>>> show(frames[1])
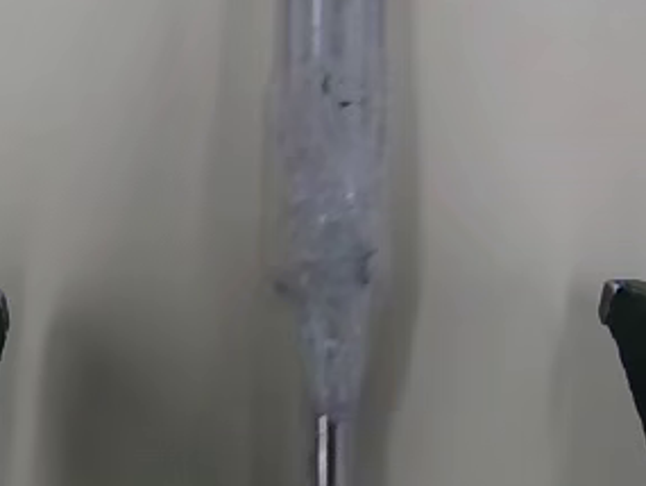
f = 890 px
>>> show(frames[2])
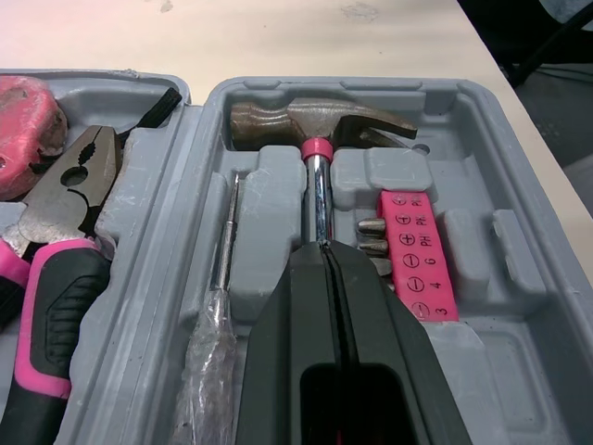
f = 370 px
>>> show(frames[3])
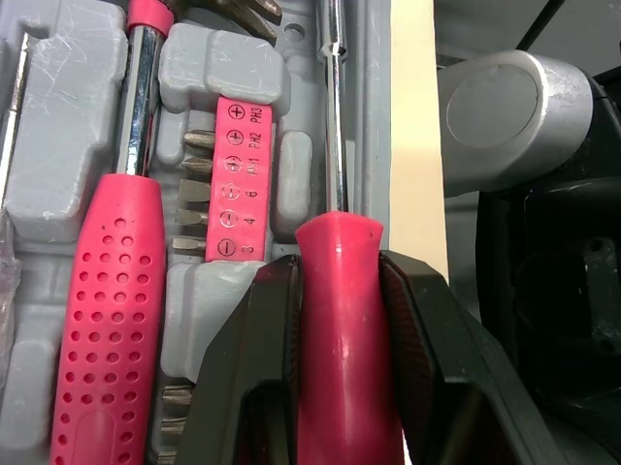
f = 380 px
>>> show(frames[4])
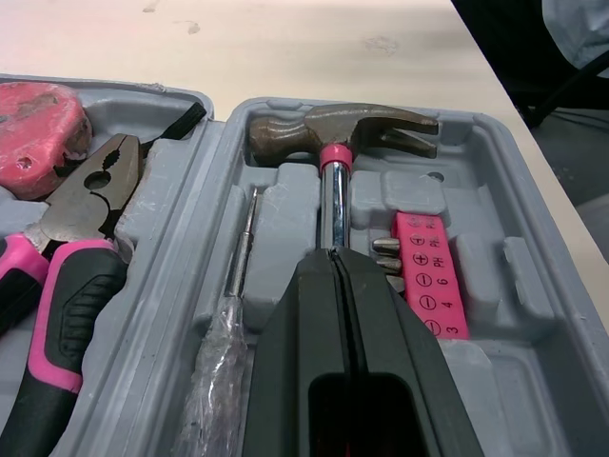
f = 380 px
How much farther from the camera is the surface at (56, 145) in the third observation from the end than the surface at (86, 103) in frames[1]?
38 millimeters.
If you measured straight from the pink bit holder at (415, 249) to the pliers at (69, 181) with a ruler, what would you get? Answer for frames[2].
119 millimeters.
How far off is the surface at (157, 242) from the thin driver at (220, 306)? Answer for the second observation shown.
28 millimeters.
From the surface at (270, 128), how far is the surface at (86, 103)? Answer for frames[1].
25 millimeters.
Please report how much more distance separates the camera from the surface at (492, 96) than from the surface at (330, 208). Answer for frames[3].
141 millimeters.
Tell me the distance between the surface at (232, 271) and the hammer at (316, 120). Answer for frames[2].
71 millimeters.
